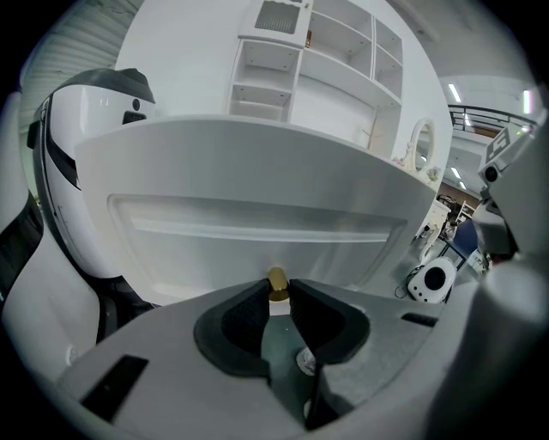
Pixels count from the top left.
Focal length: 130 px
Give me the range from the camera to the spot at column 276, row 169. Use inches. 3.4 in.
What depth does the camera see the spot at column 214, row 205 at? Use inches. 3.7 in.
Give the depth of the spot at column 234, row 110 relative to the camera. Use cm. 51.1 cm.
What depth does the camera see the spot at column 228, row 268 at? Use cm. 11.3 cm.
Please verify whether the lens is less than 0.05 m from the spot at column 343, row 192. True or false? False.
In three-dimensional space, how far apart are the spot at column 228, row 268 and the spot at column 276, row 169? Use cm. 9.6 cm.
